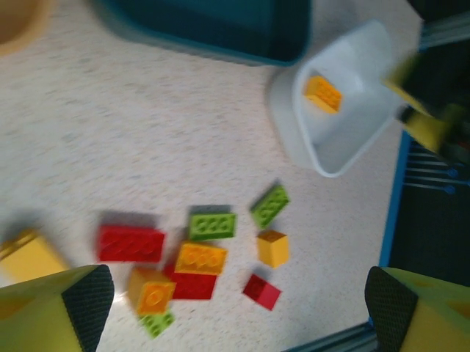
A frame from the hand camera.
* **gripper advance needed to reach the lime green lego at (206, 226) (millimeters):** 207
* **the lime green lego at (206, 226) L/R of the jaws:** left
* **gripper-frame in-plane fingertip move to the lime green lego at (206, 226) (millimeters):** 39 to the left, 136 down
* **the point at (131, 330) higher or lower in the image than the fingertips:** lower
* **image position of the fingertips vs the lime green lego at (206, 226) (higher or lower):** lower
